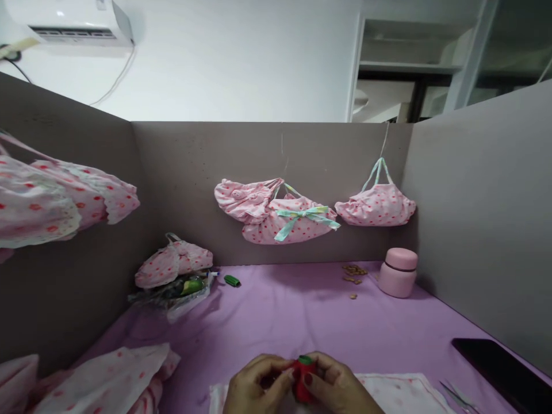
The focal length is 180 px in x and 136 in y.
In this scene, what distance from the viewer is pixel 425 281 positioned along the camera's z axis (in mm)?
517

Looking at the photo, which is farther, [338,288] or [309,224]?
[338,288]

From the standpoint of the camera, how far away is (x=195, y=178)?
1.716ft

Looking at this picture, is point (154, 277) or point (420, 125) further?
point (420, 125)

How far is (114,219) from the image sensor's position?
27.3 centimetres

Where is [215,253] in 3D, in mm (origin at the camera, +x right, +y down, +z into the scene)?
(-208, 215, 616)

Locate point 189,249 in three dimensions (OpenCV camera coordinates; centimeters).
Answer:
(-25.6, 16.7, 52.6)

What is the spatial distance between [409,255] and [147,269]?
0.673 m

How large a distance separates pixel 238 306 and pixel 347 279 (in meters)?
0.336

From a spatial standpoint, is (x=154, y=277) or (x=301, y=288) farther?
(x=301, y=288)

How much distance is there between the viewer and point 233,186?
1.615ft

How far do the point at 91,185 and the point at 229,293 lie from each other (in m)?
0.454

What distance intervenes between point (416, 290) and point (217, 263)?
620mm

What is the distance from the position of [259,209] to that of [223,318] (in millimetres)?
343

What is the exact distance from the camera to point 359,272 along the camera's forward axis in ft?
1.972

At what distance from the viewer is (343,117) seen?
2019 mm

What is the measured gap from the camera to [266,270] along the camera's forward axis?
0.609 metres

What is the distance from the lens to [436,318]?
41.6 cm

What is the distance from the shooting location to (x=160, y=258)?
473 millimetres

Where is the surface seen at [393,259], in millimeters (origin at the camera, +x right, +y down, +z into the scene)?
(310, 184, 479)

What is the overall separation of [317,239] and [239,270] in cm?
30.5
